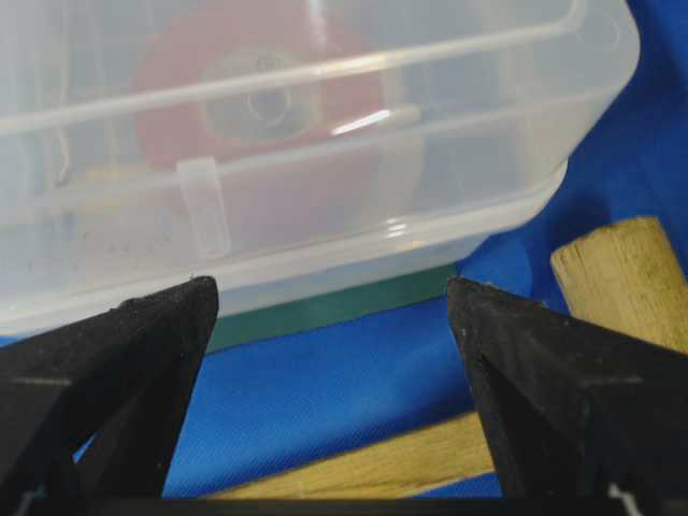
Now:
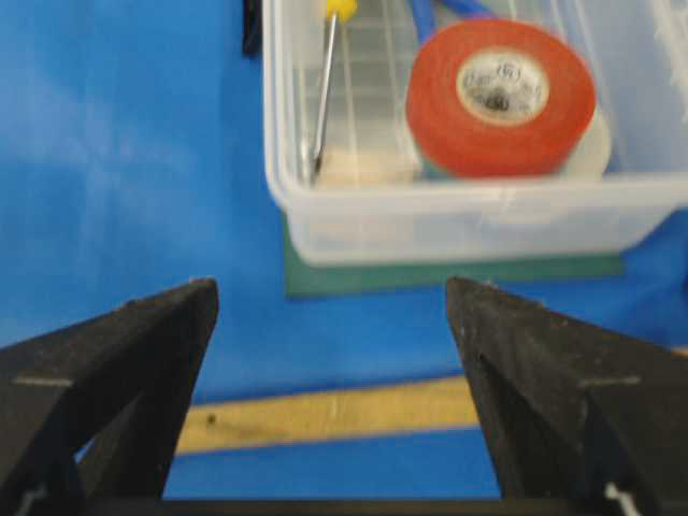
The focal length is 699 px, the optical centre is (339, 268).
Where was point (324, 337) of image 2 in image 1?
hidden
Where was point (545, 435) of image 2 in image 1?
on the gripper
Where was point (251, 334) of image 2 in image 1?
hidden
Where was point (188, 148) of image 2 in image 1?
out of view
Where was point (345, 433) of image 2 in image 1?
out of view
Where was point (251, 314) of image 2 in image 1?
hidden
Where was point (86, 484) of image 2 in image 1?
on the gripper
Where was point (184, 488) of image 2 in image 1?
out of view
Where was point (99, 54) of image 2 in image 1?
out of view
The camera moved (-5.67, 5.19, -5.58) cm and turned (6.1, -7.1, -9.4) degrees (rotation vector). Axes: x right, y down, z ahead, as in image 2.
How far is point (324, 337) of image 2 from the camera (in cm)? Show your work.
Match in image 1: hidden, so can't triangulate
Estimated depth ~ 32.4 cm
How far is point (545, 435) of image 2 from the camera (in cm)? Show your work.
Match in image 1: it moves with the camera, so can't triangulate
Estimated depth ~ 12.2 cm
